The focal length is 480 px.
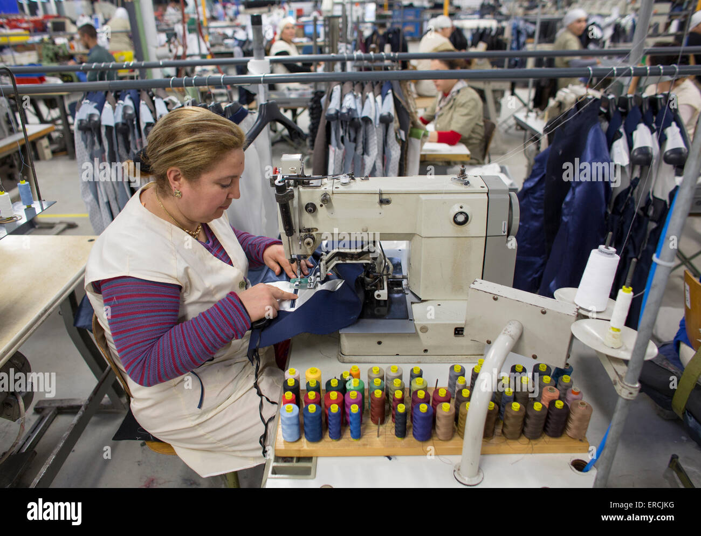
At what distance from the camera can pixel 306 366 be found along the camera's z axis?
4.91 ft

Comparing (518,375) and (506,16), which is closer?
(518,375)

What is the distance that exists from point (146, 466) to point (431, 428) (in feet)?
5.18

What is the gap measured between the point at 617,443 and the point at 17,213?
2.17 m

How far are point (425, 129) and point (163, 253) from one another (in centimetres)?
268

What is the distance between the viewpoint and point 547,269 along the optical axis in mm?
2547

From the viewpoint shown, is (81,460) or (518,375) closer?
(518,375)

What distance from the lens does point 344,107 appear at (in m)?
3.01

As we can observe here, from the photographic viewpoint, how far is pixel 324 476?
1.15 m

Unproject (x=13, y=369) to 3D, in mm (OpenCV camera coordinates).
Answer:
(-1309, 393, 1854)

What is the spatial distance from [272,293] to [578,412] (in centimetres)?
89

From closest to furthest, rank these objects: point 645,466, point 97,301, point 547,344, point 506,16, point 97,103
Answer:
point 547,344, point 97,301, point 645,466, point 97,103, point 506,16

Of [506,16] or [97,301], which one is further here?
[506,16]

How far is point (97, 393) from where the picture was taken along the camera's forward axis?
216 centimetres

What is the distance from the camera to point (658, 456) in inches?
85.7

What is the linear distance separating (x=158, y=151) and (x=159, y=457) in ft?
5.07

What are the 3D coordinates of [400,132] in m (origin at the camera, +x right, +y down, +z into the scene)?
(0.34, -0.90, 3.17)

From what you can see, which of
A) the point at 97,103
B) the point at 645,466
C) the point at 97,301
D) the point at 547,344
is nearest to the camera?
the point at 547,344

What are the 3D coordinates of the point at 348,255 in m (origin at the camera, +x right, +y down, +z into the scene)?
(-0.01, -0.04, 1.59)

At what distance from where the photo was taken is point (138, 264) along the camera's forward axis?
1274 mm

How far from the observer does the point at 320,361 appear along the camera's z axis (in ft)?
5.01

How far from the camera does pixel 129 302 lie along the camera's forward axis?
1.25 meters

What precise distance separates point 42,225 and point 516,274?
14.3ft
